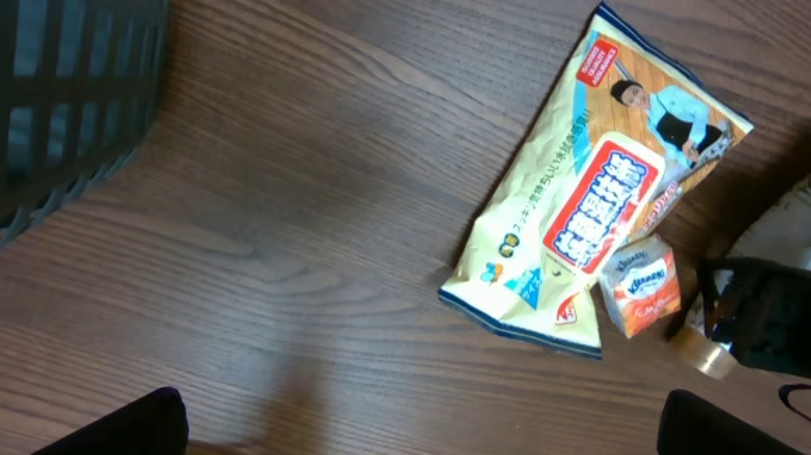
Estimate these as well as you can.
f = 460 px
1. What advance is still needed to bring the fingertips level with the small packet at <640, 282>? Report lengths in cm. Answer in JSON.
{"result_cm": 23}
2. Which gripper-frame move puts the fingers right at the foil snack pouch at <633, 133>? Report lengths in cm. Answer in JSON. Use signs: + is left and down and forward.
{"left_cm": -15, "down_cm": -1, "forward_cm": 26}
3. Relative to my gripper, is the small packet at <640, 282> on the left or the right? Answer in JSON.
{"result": "right"}
